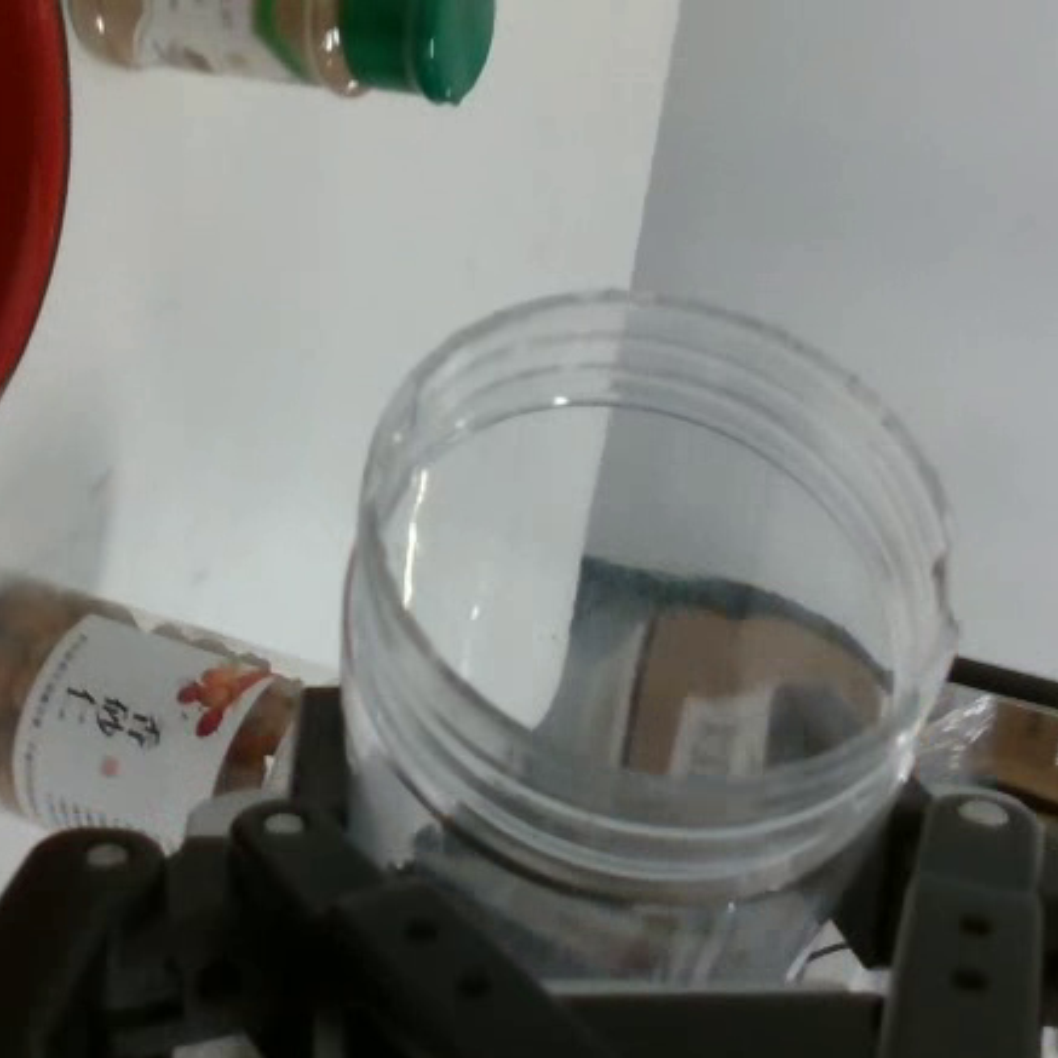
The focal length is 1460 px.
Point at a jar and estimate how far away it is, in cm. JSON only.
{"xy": [347, 47], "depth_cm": 34.0}
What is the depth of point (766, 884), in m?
0.15
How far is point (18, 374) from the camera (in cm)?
38.6
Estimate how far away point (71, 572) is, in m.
0.43
